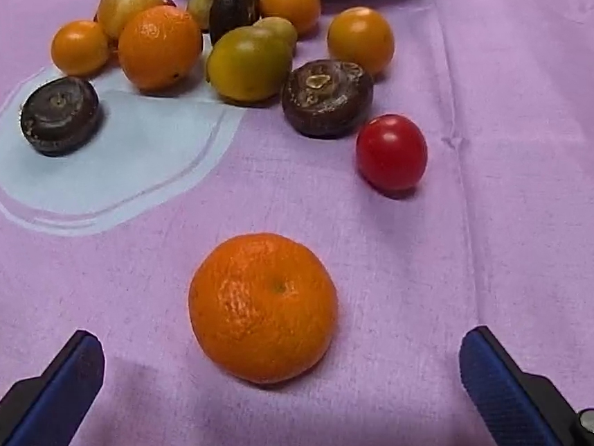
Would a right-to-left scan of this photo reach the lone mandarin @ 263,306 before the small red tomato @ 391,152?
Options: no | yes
no
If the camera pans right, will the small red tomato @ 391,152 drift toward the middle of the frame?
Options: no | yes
yes
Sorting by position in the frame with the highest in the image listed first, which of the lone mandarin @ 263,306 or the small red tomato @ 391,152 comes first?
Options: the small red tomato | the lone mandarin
the small red tomato
